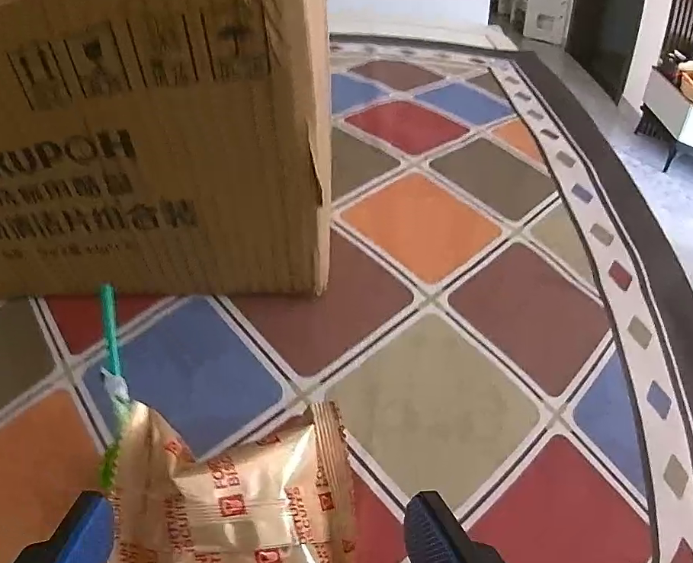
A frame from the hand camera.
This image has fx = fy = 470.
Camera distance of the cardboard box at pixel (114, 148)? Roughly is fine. 6 in.
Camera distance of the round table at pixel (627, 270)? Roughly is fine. 9 in.
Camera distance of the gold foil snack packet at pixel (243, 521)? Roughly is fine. 4 in.
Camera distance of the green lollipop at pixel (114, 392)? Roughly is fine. 6 in.
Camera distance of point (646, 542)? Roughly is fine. 5 in.
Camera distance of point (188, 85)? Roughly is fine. 5 in.
